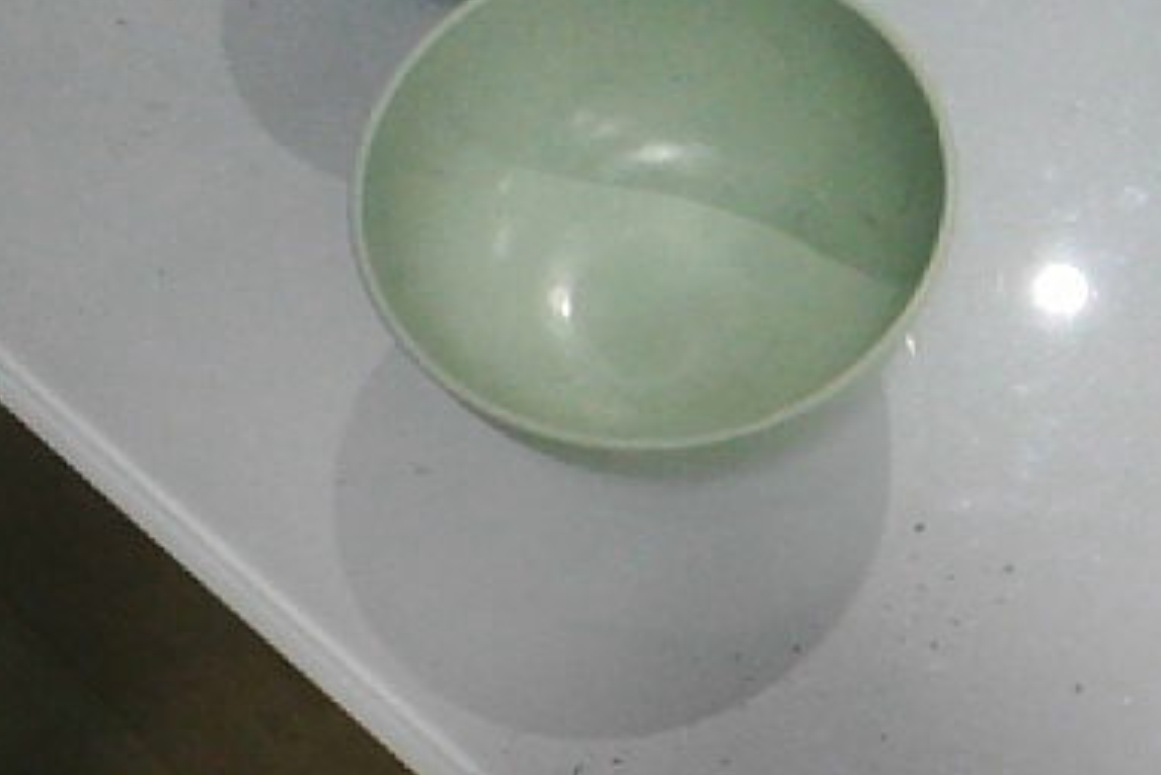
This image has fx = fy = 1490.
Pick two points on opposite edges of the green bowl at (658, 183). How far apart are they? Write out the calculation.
True size ≈ 12.9 cm
Edge pixels: (357, 196), (946, 196)
Apparent size = 946 − 357 = 589 px
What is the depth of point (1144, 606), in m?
0.356
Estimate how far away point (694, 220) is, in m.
0.396
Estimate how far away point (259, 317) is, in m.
0.389
